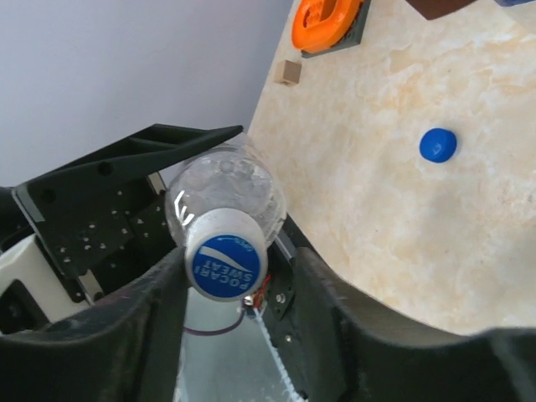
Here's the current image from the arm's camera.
Which border of the frame, left or right, lies nearest the blue cap at (439, 141)? Return JSON. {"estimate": "right"}
To put a marker next to the white cap at (227, 250) on the side nearest the blue cap at (439, 141), should it go on the left or right of the white cap at (227, 250) in the photo? Return JSON. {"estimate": "right"}
